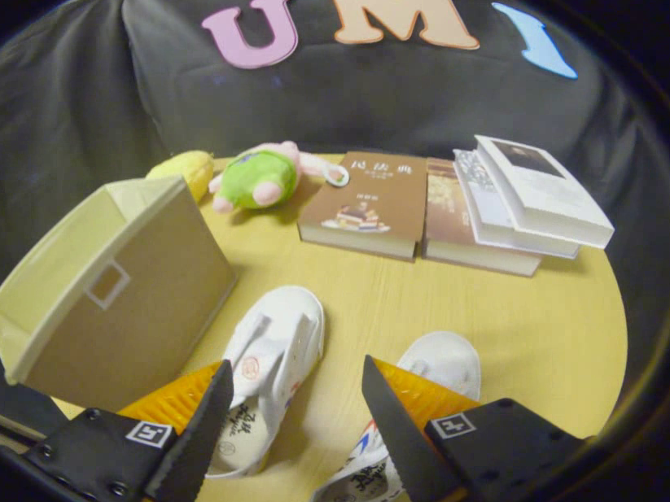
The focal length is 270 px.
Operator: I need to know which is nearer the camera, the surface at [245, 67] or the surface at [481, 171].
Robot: the surface at [481, 171]
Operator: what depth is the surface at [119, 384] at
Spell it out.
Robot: fifteen centimetres
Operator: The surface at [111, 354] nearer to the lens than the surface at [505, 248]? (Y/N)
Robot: Y
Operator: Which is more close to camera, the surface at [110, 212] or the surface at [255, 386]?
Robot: the surface at [255, 386]
